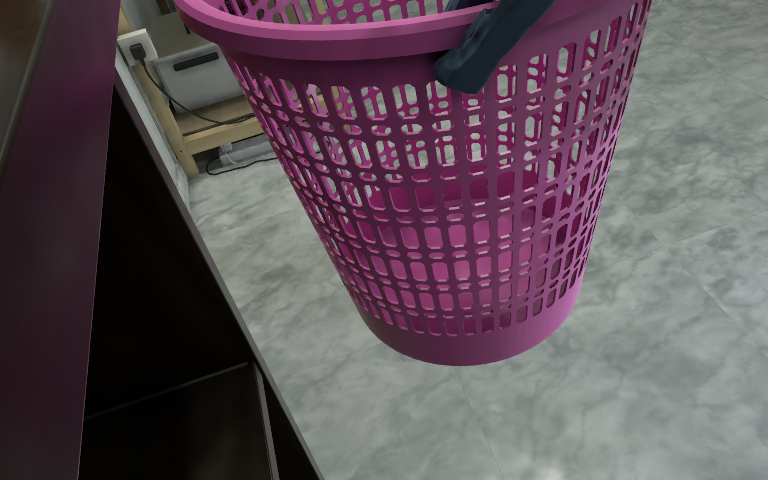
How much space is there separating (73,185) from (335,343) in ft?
4.784

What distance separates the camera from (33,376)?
8.2 centimetres

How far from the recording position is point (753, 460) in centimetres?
117.8

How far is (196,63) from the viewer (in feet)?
6.876

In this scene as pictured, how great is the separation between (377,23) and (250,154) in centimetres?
197.0

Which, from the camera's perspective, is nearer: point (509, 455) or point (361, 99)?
point (361, 99)

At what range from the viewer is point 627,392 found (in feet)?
4.334

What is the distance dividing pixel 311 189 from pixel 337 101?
0.182 m

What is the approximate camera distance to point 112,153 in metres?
0.275

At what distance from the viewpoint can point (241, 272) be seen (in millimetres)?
1795

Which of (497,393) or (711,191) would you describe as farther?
(711,191)

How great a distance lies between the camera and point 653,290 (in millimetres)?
1497

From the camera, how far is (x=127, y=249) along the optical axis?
0.308m

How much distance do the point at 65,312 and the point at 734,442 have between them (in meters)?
1.365

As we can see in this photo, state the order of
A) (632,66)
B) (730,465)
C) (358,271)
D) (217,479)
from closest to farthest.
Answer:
(217,479)
(632,66)
(358,271)
(730,465)

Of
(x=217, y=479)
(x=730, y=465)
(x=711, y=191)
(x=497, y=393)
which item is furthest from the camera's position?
(x=711, y=191)

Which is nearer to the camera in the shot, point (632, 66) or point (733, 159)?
point (632, 66)

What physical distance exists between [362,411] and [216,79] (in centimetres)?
129.5

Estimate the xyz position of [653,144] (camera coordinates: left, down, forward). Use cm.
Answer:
(-78.2, -27.7, 187.7)

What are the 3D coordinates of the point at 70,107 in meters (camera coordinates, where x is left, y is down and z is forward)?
(0.063, -0.027, 0.130)

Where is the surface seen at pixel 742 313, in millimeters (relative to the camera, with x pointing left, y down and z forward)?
(-781, 160, 1408)

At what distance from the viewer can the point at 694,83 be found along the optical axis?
2060 millimetres

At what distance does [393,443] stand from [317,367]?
0.908 ft
